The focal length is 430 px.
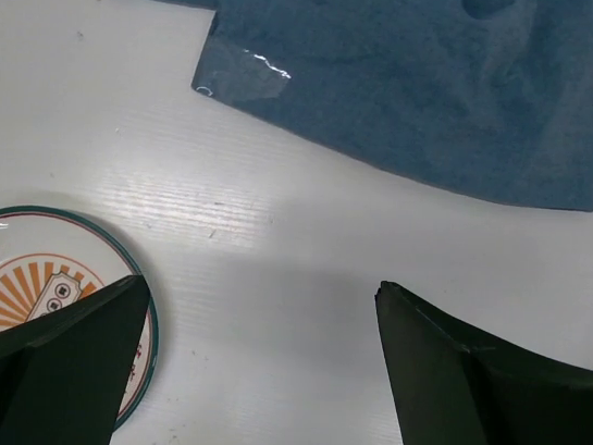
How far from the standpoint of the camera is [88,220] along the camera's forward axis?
32.4 cm

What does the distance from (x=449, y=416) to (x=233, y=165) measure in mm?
288

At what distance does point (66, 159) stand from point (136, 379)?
0.187m

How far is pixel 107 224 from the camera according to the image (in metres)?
0.344

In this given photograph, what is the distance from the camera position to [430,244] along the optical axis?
353 millimetres

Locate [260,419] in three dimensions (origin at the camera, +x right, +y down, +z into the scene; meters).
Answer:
(-0.030, 0.164, 0.348)

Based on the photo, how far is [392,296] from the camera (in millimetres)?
131

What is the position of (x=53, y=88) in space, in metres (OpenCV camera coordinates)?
(-0.199, -0.110, 0.343)

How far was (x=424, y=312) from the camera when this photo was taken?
0.358 feet

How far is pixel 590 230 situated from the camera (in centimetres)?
35.8

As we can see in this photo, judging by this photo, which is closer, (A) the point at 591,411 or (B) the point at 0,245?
(A) the point at 591,411

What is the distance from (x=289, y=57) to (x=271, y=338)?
0.228 metres

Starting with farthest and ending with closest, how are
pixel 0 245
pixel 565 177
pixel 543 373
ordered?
pixel 565 177 → pixel 0 245 → pixel 543 373

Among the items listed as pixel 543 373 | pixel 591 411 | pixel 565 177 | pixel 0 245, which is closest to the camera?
pixel 591 411

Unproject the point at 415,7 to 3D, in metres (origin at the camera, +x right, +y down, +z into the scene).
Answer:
(0.094, -0.171, 0.349)

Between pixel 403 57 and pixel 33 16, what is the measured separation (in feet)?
0.993

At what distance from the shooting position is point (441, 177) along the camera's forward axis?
1.145 ft

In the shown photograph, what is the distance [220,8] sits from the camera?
339 mm

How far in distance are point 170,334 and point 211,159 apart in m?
0.148

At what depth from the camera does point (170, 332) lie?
0.345 metres

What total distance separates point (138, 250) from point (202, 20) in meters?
0.195

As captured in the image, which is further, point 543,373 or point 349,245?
point 349,245

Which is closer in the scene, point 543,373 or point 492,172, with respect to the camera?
point 543,373
